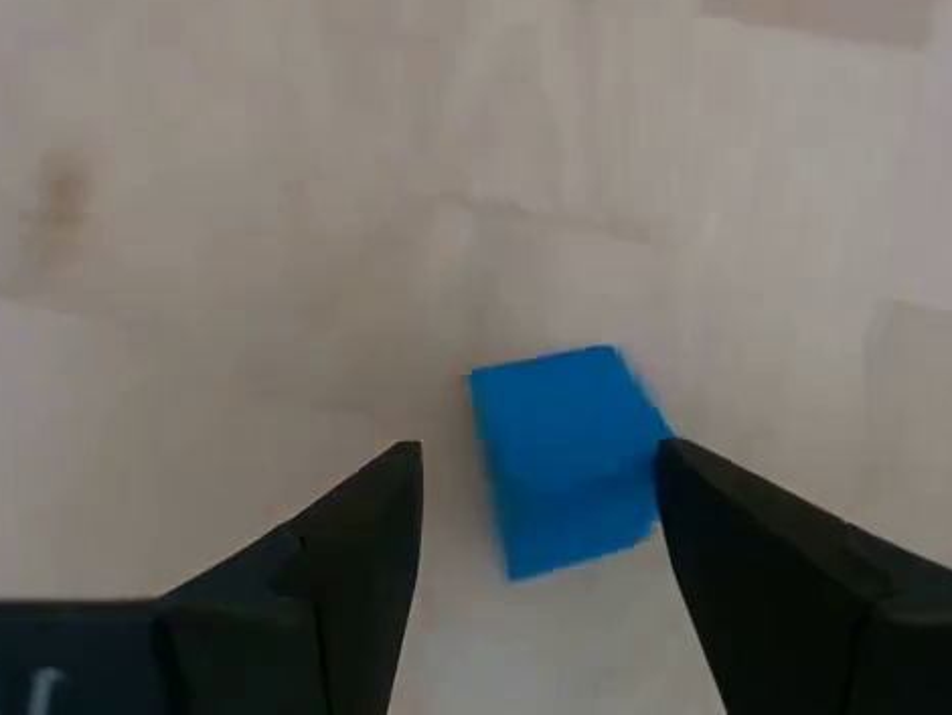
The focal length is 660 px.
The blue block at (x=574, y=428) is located 0.4 inches from the end effector's fingertips.
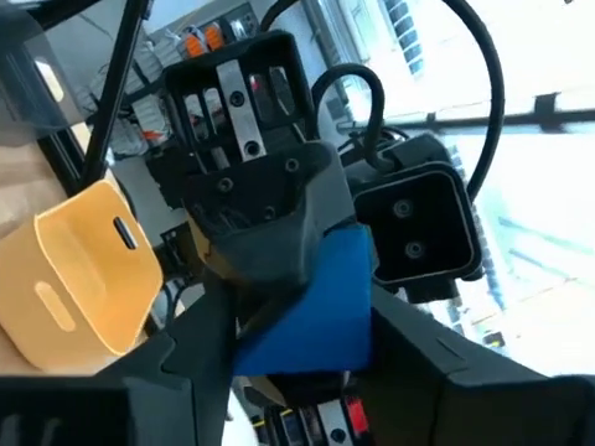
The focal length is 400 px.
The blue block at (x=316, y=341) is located 1.1 inches from the end effector's fingertips.
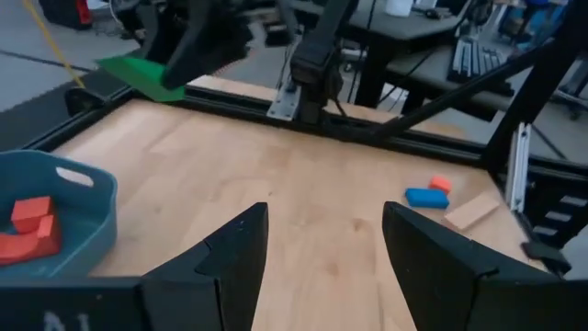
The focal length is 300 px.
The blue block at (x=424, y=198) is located 15.5 inches from the end effector's fingertips.
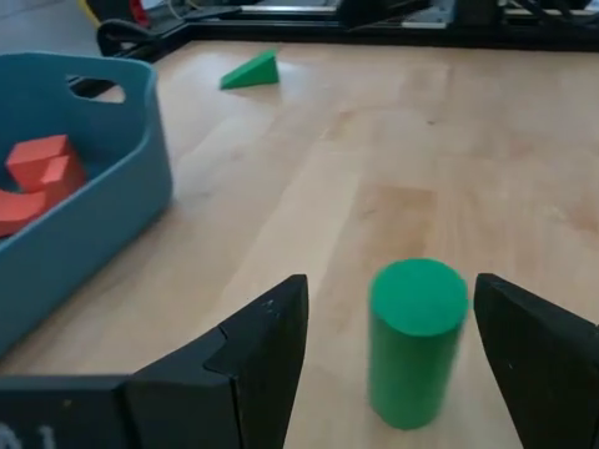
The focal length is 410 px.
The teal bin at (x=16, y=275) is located 6.2 inches from the end effector's fingertips.
